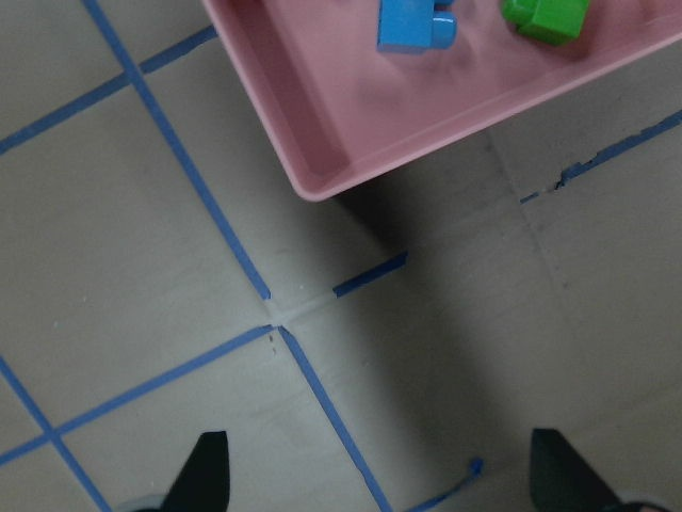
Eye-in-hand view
From the jaws, how far left or right is the blue block? Answer in a sentence. Answer: The side offset from the fingertips to the blue block works out to 37 millimeters to the right.
How far forward is the blue block, measured from the fingertips along where the gripper points? Answer in a sentence. Answer: In the pointing direction, the distance still to close between the jaws and the blue block is 229 millimeters.
The blue block relative to the end effector axis, up/down, as seen from the wrist camera? Answer in a sentence. Answer: To line the gripper up with the blue block in its own frame, it must move 203 millimeters up.
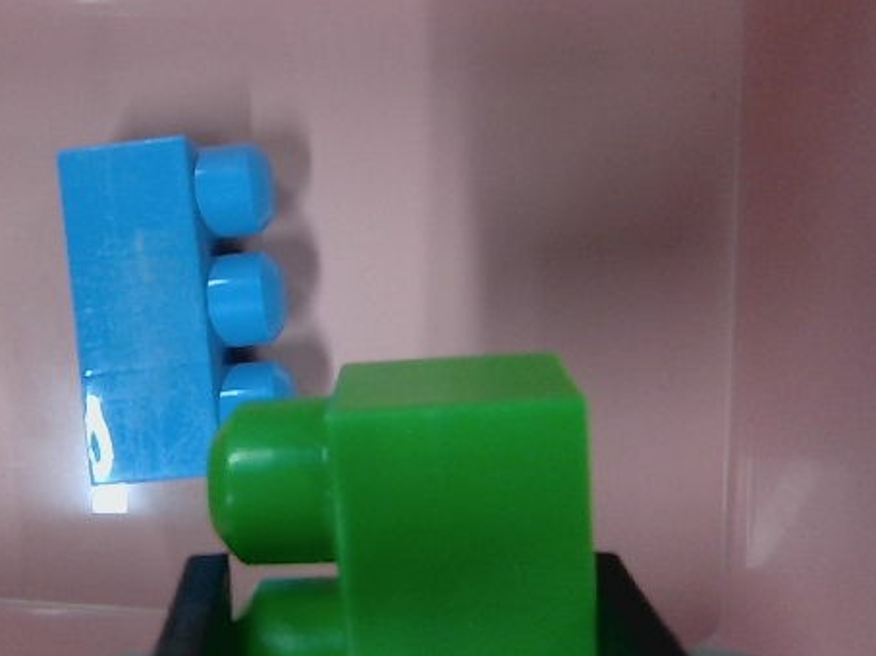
From the jaws, how far left or right is the blue block? Answer in a sentence. Answer: The side offset from the fingertips to the blue block works out to 59 millimeters to the left.
How far forward is the blue block, measured from the fingertips along where the gripper points? Answer in a sentence. Answer: In the pointing direction, the distance still to close between the jaws and the blue block is 95 millimeters.
The blue block relative to the end effector axis, up/down, as seen from the wrist camera? Answer in a sentence. Answer: To line the gripper up with the blue block in its own frame, it must move 40 millimeters up.
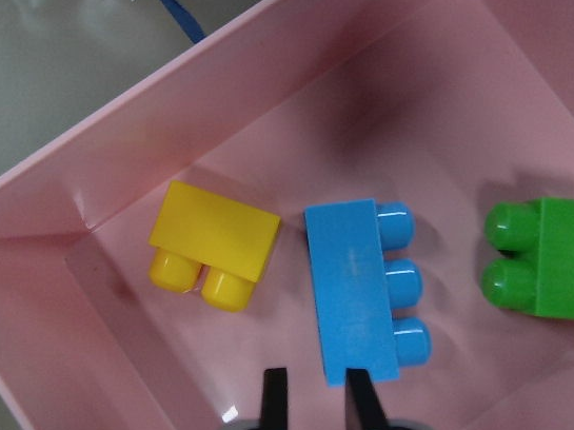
From the jaws, how far left or right is the blue block at column 359, row 287? Answer in a sentence. Answer: The side offset from the fingertips to the blue block at column 359, row 287 works out to 26 millimeters to the right.
How far forward is the blue block at column 359, row 287, measured from the fingertips along where the gripper points? Answer in a sentence. Answer: In the pointing direction, the distance still to close between the jaws and the blue block at column 359, row 287 is 95 millimeters.
The blue block at column 359, row 287 relative to the end effector axis, up/down, as seen from the wrist camera? Answer in a sentence. Answer: To line the gripper up with the blue block at column 359, row 287 in its own frame, it must move 11 millimeters up.
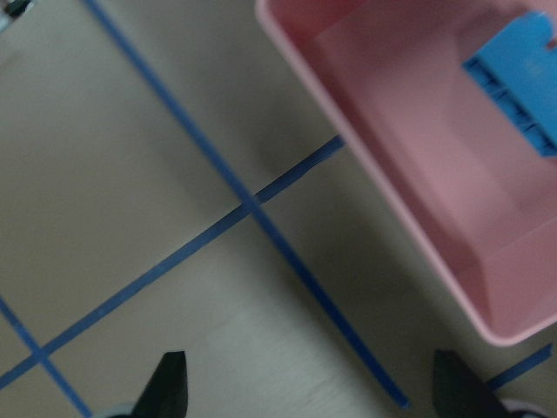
From the jaws, how far left or right is the blue block? Answer in a sentence. Answer: The side offset from the fingertips to the blue block works out to 147 millimeters to the right.
How far forward is the blue block, measured from the fingertips along where the gripper points? Answer in a sentence. Answer: In the pointing direction, the distance still to close between the jaws and the blue block is 134 millimeters.
The blue block relative to the end effector axis, up/down, as seen from the wrist camera? Answer in a sentence. Answer: To line the gripper up with the blue block in its own frame, it must move 142 millimeters up.
